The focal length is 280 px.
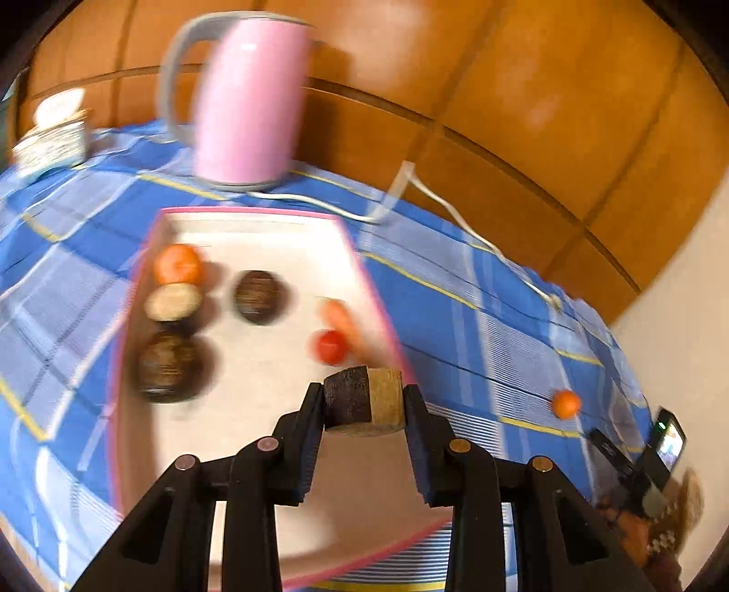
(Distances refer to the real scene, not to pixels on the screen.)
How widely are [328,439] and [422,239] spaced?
0.328 metres

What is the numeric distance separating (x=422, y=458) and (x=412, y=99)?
49.7 cm

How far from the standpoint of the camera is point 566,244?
48.7 centimetres

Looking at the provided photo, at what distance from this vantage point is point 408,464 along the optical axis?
0.572ft

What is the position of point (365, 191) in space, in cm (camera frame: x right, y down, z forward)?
(0.6, -21.1, 43.4)

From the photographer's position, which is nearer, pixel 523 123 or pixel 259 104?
pixel 259 104

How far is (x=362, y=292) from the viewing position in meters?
0.238

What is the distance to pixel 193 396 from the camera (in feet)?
0.496

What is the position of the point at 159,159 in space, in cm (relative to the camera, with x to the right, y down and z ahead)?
(-33.6, -26.2, 31.8)

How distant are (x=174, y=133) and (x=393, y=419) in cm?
38.6

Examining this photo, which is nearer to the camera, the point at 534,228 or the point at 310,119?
the point at 310,119

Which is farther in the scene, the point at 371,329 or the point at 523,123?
the point at 523,123

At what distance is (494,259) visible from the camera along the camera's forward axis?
0.444 m

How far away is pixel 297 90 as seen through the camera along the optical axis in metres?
0.255

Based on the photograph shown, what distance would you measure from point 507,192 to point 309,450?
0.546 metres

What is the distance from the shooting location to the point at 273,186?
344 millimetres

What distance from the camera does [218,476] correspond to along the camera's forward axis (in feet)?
0.211

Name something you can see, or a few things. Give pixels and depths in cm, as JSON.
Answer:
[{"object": "red fruit", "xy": [331, 346], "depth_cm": 19.1}, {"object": "pink kettle", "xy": [248, 98], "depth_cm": 22.3}, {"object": "cut brown fruit", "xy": [173, 302], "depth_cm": 15.8}]
